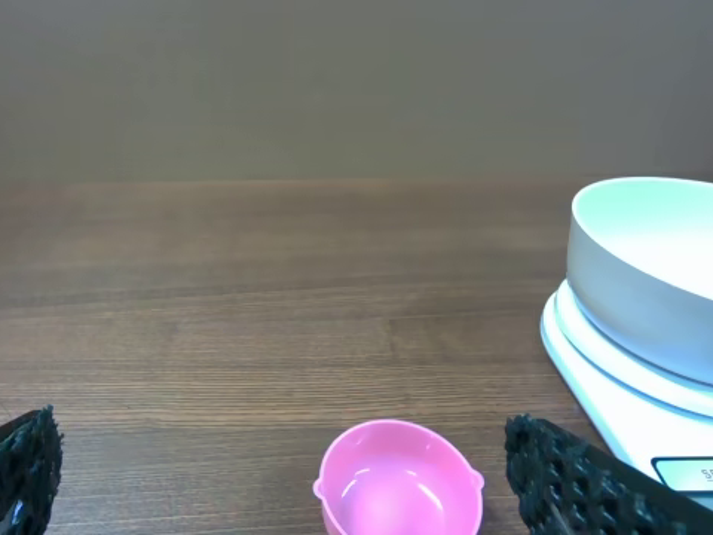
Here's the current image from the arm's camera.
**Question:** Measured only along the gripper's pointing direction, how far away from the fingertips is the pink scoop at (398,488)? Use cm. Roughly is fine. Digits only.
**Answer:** 11

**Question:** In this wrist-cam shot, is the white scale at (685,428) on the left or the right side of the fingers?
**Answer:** right

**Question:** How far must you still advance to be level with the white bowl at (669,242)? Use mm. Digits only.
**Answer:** 246

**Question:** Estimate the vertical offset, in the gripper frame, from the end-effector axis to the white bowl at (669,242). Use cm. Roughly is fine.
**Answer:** 6 down

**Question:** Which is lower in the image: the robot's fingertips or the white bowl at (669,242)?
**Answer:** the robot's fingertips

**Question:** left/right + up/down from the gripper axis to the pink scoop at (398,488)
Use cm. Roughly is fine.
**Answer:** 6 to the right, then 14 down

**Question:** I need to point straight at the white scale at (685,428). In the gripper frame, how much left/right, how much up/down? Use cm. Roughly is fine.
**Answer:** 22 to the right, then 12 down

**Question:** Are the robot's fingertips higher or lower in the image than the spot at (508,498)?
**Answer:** higher

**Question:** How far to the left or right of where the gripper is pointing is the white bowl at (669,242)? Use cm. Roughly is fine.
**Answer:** 27 to the right

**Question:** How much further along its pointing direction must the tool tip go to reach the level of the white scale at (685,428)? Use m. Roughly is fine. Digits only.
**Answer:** 0.13

